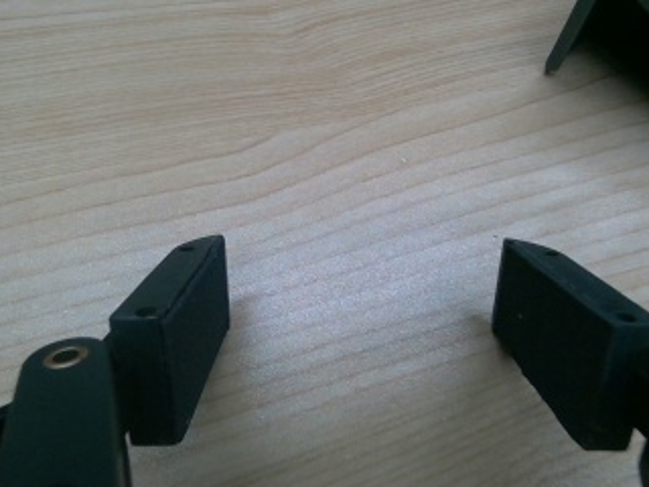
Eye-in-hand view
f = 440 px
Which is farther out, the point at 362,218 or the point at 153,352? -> the point at 362,218
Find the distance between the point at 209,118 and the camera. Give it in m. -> 0.142 m
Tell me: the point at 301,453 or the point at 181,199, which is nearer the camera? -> the point at 301,453
